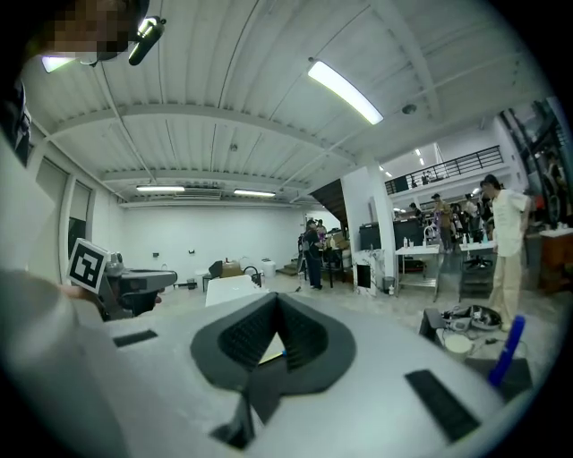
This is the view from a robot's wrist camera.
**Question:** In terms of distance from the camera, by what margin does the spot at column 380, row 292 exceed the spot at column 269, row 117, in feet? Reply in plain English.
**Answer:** My estimate is 1.5 ft.

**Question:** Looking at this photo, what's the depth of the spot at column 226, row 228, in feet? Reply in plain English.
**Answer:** It's 14.3 ft away.

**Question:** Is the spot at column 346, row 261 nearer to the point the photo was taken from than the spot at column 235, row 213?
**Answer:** yep

